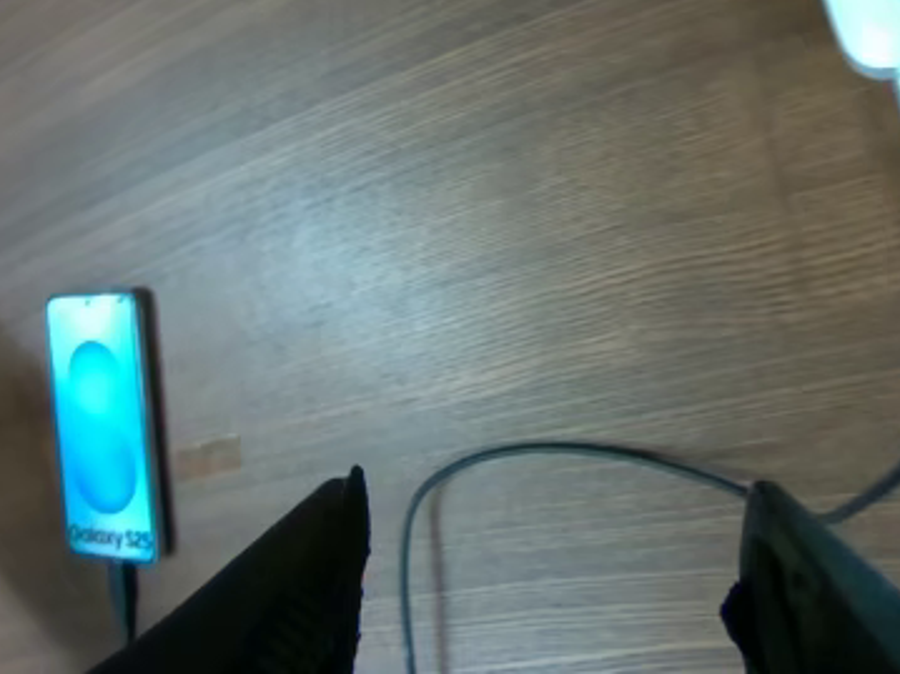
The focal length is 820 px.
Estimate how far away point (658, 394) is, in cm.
33.0
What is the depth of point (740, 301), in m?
0.317
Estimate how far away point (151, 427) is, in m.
0.426
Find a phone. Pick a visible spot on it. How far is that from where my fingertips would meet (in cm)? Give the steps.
Where the fingertips would meet: at (551, 519), depth ≈ 9.5 cm
Phone: at (101, 364), depth ≈ 43.0 cm
Ahead = object depth - fingertip depth = 43.0 - 9.5 = 33.5 cm
Right of the fingertips ≈ -24.0 cm
Down from the fingertips ≈ 4.1 cm
Straight-line distance = sqrt(ahead^2 + right^2 + down^2) = sqrt(33.5^2 + (-24.0)^2 + 4.1^2) = 41.4 cm
